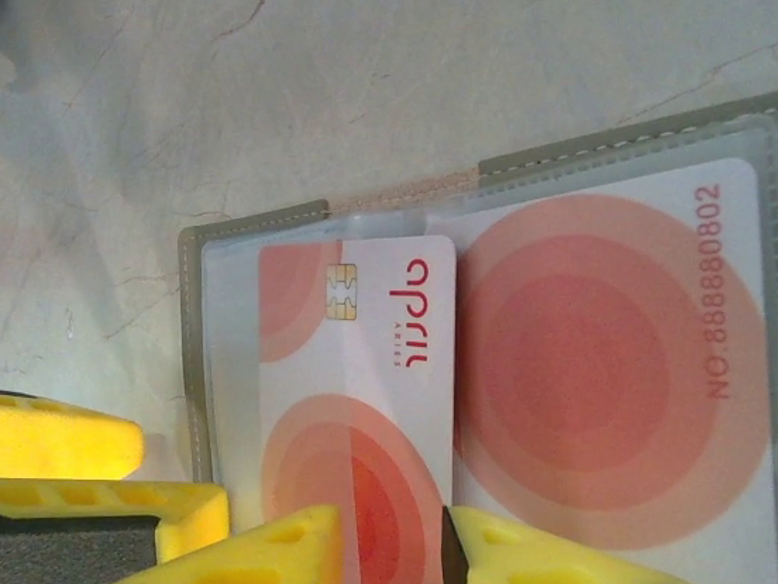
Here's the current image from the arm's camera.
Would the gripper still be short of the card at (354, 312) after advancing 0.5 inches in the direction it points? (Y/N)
Y
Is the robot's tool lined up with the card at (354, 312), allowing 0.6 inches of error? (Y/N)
N
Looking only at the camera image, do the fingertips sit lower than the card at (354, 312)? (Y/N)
Y
